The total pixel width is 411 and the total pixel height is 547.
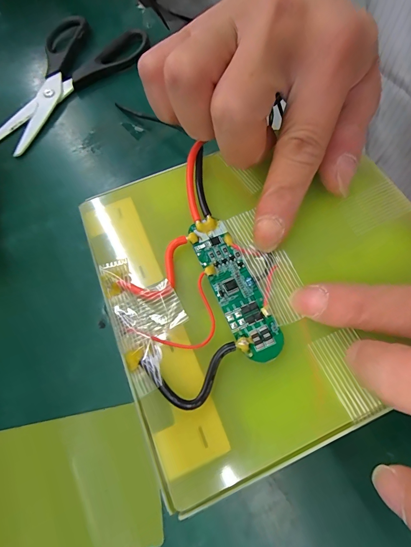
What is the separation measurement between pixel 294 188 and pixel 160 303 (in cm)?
7.3

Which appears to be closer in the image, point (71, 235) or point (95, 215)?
point (95, 215)

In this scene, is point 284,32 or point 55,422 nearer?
point 284,32

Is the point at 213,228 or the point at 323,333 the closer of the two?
the point at 323,333

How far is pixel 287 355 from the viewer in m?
0.12

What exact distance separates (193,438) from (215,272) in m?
0.06

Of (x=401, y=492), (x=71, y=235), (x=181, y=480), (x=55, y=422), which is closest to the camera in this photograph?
(x=401, y=492)

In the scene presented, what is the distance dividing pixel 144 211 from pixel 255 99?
73mm

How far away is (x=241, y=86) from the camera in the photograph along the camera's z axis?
0.365ft

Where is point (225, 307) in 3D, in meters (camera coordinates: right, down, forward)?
(0.008, 0.013, 0.131)

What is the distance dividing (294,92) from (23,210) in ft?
0.73

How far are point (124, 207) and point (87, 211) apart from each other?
18 millimetres

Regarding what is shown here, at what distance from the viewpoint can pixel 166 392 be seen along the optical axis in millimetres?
116

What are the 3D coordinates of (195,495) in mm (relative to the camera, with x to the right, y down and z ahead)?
(-3, 72, 108)

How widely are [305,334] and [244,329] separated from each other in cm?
2.4

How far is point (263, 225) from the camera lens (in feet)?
0.45

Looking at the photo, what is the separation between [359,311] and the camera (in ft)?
0.37

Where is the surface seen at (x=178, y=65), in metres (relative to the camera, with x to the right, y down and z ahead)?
(-0.009, -0.073, 0.111)

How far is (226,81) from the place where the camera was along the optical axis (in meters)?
0.11

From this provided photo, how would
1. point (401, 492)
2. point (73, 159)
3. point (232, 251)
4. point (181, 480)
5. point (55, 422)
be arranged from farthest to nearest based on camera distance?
point (73, 159) > point (55, 422) > point (232, 251) > point (181, 480) > point (401, 492)

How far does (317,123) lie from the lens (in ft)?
0.41

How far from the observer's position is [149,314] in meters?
0.13

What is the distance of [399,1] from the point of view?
7.51 inches
